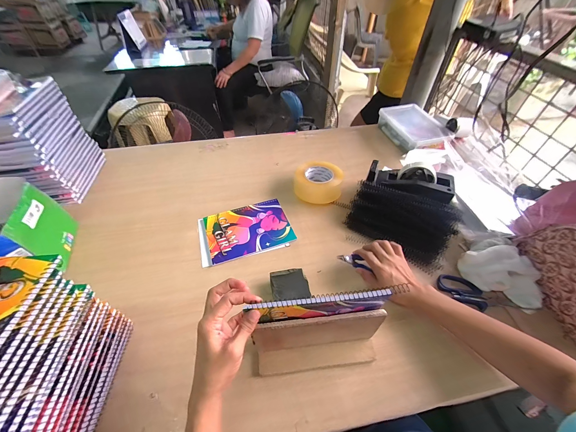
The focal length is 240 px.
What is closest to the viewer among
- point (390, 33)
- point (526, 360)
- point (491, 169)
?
point (526, 360)

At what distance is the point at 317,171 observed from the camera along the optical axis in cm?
70.8

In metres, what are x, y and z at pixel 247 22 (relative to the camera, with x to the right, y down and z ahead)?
(-0.354, -1.694, 2.138)

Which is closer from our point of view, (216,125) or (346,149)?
(346,149)

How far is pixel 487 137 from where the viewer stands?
77.6cm

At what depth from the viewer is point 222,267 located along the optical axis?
533 mm

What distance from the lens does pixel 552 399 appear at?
0.320 meters

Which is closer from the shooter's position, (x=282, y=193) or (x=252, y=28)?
(x=282, y=193)

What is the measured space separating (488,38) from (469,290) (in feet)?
2.284

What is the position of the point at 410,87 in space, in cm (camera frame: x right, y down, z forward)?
(49.8, -52.4, 99.5)

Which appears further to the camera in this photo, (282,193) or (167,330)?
(282,193)

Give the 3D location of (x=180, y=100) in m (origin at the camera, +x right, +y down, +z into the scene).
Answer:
(-0.879, -0.942, 1.991)

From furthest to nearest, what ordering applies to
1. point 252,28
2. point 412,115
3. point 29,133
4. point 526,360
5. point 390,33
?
point 252,28 → point 390,33 → point 412,115 → point 29,133 → point 526,360

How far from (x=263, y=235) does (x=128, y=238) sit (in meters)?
0.331

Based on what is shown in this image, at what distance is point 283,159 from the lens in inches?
32.00

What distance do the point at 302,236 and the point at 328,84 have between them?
189.6 cm

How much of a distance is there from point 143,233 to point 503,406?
3.941ft

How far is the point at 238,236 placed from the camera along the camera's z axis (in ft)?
1.918

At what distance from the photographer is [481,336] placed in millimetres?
376

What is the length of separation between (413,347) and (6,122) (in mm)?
928

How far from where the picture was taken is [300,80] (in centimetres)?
229.5

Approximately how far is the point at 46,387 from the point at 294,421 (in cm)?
31.6

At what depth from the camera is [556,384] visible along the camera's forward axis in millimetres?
314
